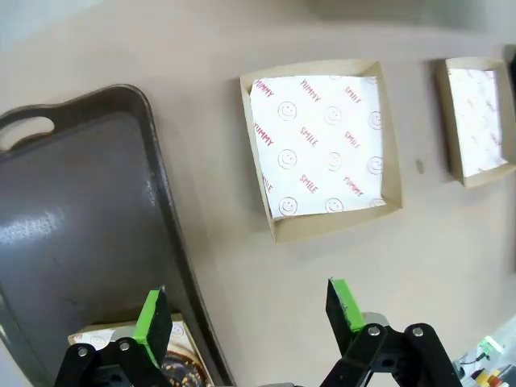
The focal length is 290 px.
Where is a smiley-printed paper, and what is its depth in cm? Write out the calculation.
Pixel: (318, 122)
Edge pixels: (312, 76), (327, 212)
Size in pixels = √((327 - 312)² + (212 - 76)²) = 137 px
Actual size ≈ 13.1 cm
Depth = focal length × actual size / size in pixels = 290 × 13.1 / 137 = 27.7 cm
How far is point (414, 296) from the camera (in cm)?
31.9
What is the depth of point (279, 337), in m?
0.30
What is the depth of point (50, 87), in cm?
22.3
